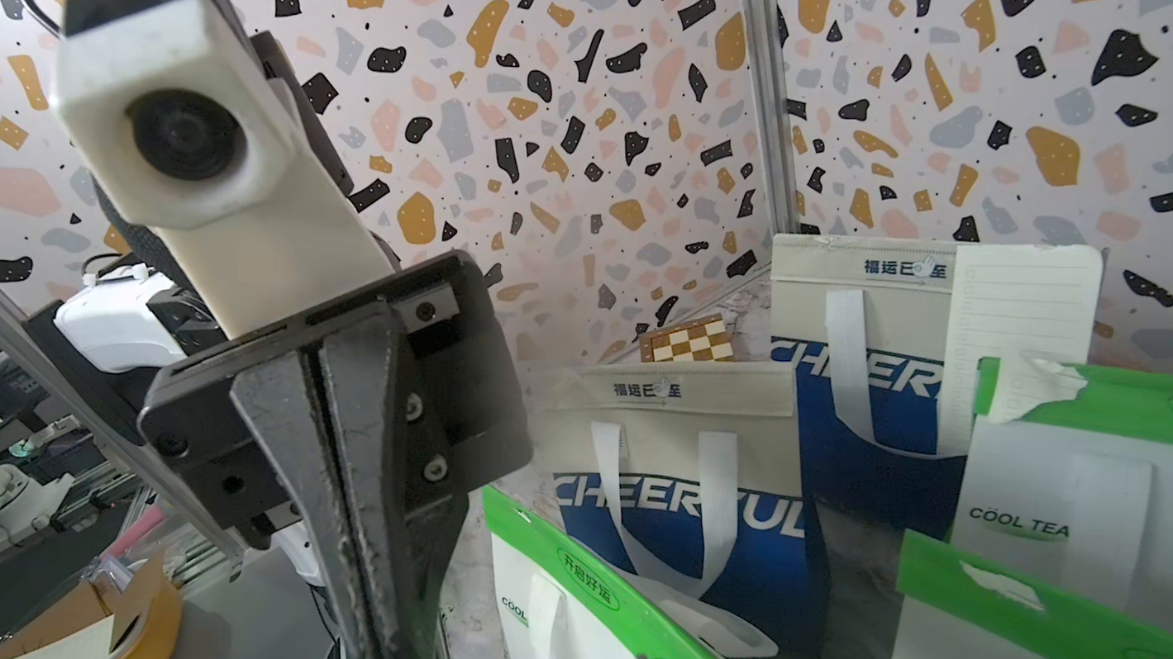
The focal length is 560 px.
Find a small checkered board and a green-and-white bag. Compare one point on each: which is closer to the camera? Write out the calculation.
Small checkered board: pixel (693, 340), depth: about 77.9 cm
Green-and-white bag: pixel (578, 618), depth: about 32.5 cm
Comparison: 32.5 < 77.9
Answer: green-and-white bag
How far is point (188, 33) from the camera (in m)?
0.10
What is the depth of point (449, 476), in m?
0.16
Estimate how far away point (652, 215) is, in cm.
86.6
